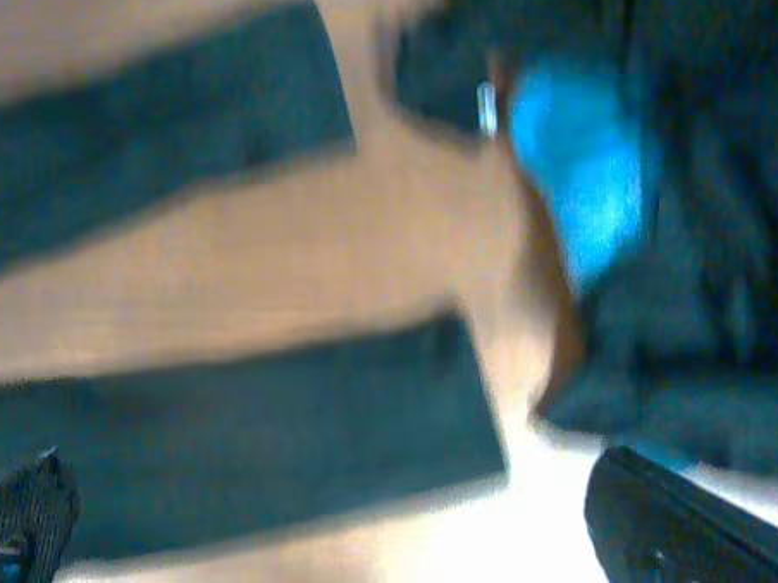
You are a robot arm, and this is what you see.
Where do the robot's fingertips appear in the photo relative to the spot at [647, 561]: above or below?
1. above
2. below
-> 1
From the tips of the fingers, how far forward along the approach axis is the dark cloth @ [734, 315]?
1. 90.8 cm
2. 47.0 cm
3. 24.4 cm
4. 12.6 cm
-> 3
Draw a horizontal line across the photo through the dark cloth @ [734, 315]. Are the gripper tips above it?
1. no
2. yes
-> 1
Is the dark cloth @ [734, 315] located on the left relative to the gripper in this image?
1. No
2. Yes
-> 1
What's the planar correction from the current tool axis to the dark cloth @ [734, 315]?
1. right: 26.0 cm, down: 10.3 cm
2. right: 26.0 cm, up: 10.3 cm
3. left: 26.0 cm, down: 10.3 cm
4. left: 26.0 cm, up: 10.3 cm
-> 1
